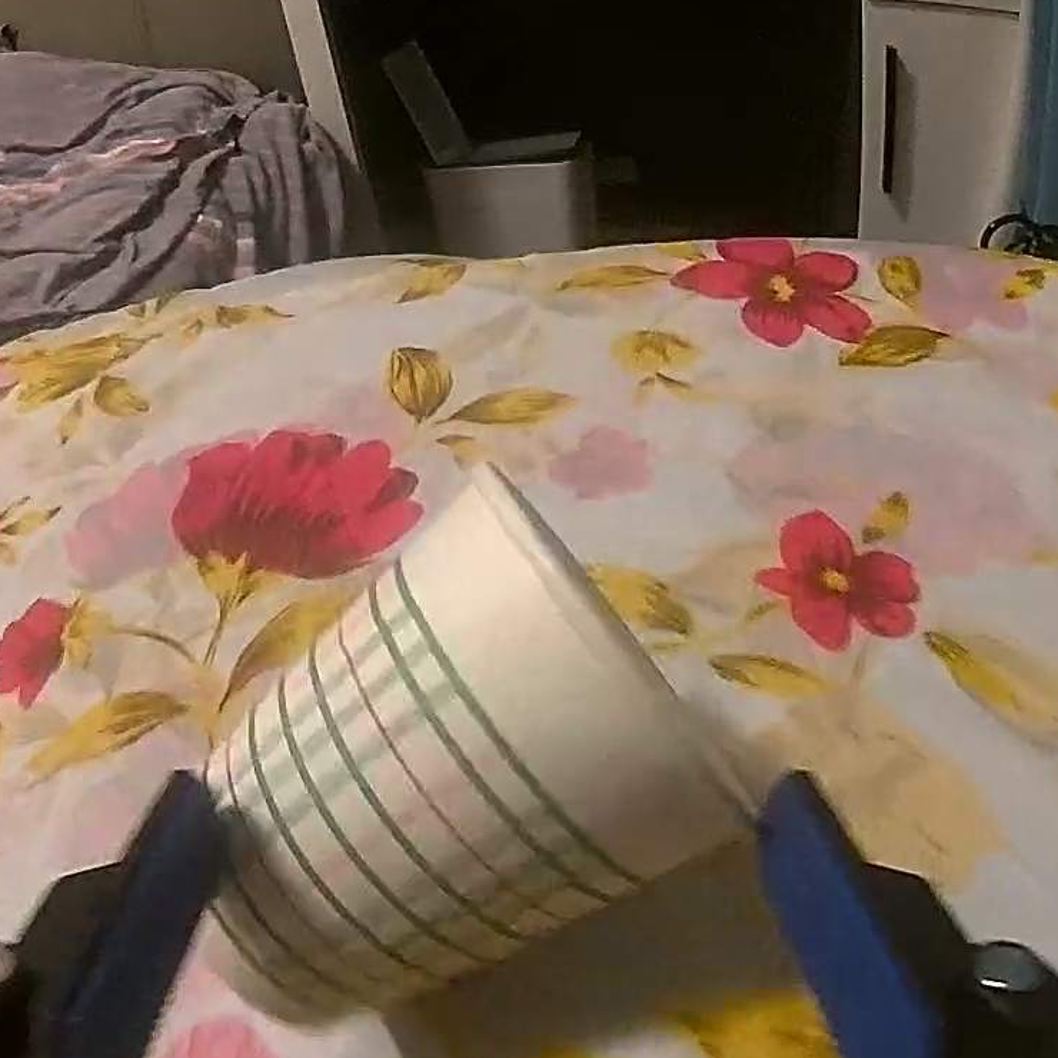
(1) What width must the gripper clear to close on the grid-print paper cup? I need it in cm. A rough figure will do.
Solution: 5 centimeters
